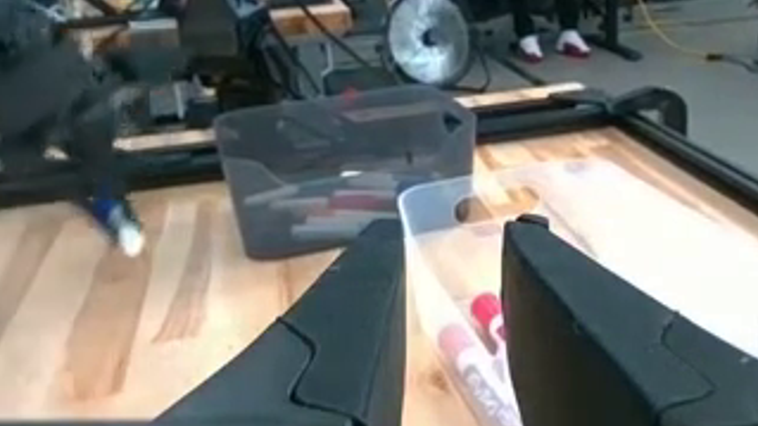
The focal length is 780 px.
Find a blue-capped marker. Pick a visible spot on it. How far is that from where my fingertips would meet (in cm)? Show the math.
Where the fingertips would meet: at (469, 259), depth ≈ 10.9 cm
Blue-capped marker: at (108, 208), depth ≈ 48.8 cm
Ahead = object depth - fingertip depth = 48.8 - 10.9 = 37.9 cm
Right of the fingertips ≈ -19.1 cm
Down from the fingertips ≈ 3.3 cm
Straight-line distance = sqrt(ahead^2 + right^2 + down^2) = sqrt(37.9^2 + (-19.1)^2 + 3.3^2) = 42.6 cm
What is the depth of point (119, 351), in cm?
46.9
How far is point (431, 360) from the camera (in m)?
0.436
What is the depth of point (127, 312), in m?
0.513
